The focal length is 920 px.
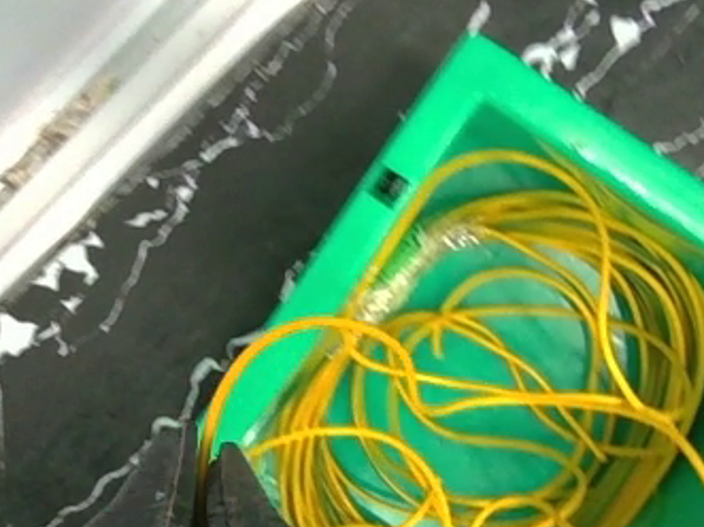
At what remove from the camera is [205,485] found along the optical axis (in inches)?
5.31

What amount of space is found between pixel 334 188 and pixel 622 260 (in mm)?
82

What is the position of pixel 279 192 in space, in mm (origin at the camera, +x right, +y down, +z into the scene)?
(-23, -21, 279)

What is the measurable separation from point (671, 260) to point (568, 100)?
7.4cm

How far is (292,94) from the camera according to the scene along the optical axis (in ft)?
0.909

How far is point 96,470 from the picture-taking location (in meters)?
0.289

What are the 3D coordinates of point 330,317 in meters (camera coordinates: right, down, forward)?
(-0.005, 0.012, 0.199)

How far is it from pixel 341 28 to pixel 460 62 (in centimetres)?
8.9

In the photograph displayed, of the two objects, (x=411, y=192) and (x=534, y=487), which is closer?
(x=411, y=192)

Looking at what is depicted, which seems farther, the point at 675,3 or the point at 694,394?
the point at 675,3

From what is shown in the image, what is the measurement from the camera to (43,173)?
1.027ft

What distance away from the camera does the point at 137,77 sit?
30.0 cm

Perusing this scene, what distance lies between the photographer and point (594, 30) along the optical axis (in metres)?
0.271

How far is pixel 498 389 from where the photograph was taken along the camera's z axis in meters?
0.265

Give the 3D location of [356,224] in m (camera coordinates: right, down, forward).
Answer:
(0.000, -0.008, 0.199)

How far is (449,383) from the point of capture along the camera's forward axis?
0.877 feet

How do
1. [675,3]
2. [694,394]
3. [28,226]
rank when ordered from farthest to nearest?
[28,226]
[675,3]
[694,394]

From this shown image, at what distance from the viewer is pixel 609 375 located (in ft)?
0.883

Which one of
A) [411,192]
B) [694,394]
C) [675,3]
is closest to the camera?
[411,192]

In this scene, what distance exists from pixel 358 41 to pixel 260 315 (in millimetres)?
85

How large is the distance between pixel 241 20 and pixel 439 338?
0.369 feet

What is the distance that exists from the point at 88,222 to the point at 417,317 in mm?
106

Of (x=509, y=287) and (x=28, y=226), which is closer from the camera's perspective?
(x=509, y=287)
